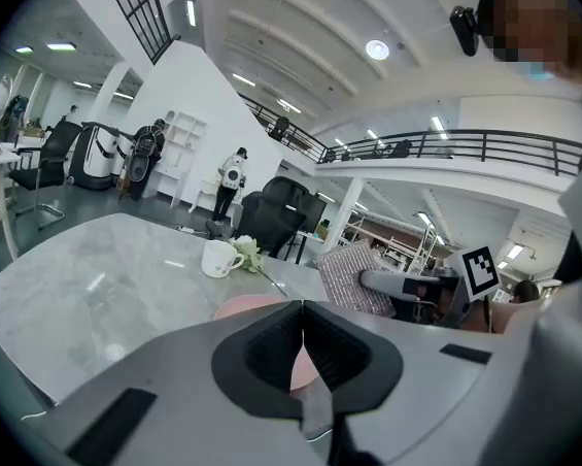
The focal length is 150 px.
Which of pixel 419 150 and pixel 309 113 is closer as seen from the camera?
pixel 419 150

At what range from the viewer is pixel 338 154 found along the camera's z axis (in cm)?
470.0

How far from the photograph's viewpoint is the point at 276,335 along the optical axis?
80 mm

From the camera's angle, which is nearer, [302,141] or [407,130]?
[407,130]

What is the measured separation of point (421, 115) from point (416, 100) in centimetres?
46.3

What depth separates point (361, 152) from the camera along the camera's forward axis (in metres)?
3.64

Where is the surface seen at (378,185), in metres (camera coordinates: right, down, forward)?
(2.417, -1.320, 3.806)

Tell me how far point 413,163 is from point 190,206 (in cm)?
467.0

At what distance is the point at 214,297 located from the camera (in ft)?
1.24

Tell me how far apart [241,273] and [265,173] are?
11.692ft

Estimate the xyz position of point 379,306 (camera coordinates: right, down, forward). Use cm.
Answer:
(12.0, 10.3, 18.5)

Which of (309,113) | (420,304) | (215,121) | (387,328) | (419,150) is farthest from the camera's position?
(309,113)

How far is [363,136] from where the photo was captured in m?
4.15

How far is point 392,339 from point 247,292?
1.530 ft

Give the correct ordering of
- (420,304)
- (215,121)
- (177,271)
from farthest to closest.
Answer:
1. (215,121)
2. (177,271)
3. (420,304)

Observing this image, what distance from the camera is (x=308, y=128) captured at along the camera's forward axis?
526.3cm

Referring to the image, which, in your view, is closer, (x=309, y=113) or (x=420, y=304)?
(x=420, y=304)

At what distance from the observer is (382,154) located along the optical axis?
3.18 m

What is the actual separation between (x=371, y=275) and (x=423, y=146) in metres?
3.75

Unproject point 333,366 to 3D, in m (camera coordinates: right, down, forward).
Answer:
(0.024, 0.080, 0.075)

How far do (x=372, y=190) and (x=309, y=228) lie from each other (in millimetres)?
3231

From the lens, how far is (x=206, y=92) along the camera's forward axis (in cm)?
244.9

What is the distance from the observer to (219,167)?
3.20 m
